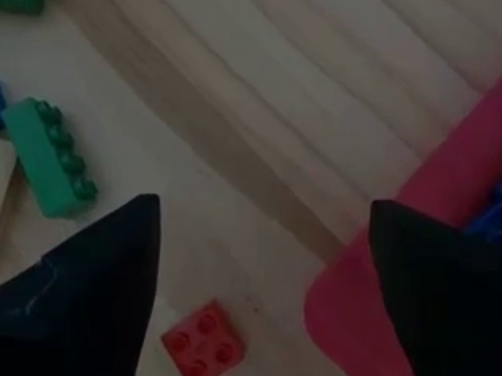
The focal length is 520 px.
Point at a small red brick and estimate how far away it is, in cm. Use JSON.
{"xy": [200, 343], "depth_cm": 26.3}
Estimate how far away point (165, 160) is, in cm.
30.2
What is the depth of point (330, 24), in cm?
31.0
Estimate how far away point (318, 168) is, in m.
0.29
